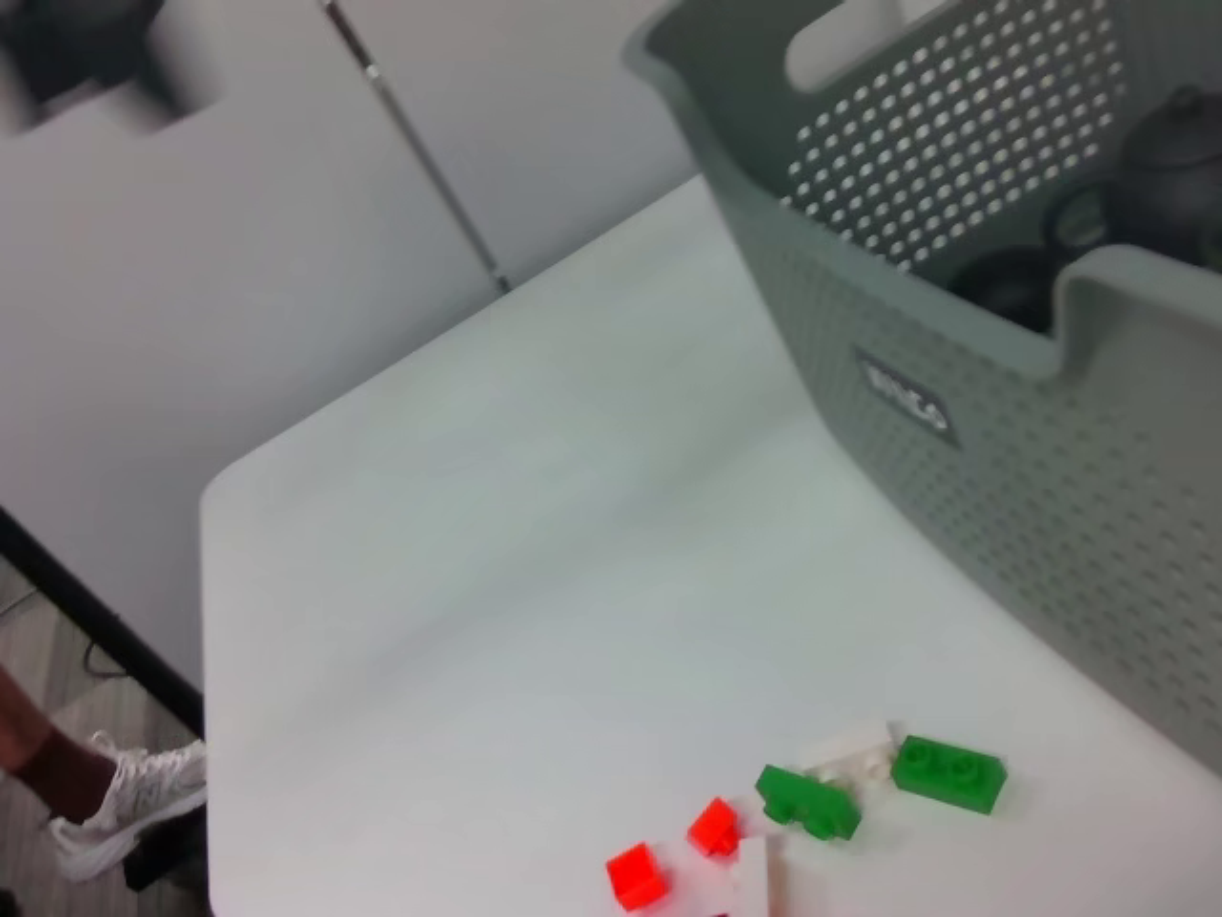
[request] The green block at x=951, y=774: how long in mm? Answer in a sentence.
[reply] Based on the photo, the length of the green block at x=951, y=774 is estimated at 32 millimetres.
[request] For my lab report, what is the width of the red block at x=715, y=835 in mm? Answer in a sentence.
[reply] A grasp on the red block at x=715, y=835 requires a jaw opening of about 15 millimetres.
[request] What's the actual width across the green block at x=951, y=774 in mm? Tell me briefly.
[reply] The green block at x=951, y=774 is roughly 17 millimetres across.
